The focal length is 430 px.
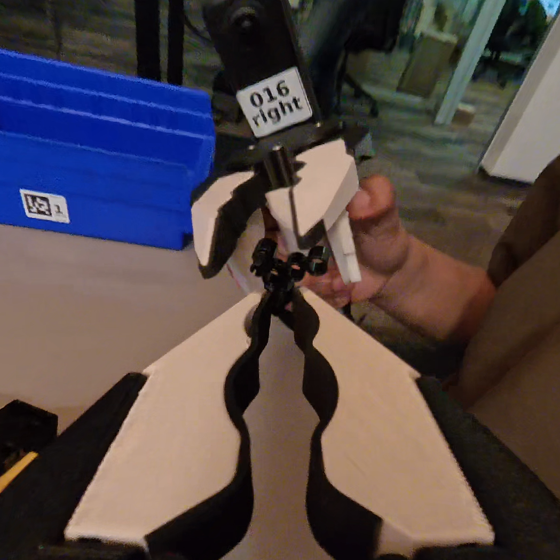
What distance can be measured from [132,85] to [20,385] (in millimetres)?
400

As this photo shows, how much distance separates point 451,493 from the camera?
6.6 centimetres

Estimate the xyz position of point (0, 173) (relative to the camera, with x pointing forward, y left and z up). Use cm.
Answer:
(41.3, 25.5, 9.2)

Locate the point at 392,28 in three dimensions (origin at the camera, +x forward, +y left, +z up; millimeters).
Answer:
(3332, -802, 1756)

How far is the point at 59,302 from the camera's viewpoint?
1.257 feet

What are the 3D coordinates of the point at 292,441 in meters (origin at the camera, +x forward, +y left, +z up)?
(0.315, -0.009, -0.126)

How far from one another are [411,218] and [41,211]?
2.156 meters

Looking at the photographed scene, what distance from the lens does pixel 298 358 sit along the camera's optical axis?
0.386 meters

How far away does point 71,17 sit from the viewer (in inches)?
151.49

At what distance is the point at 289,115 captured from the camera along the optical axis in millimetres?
279

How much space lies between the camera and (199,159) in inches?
22.38

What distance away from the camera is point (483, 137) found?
3.828 m

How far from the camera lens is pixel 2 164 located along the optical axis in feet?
1.328

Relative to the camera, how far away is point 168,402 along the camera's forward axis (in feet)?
0.279
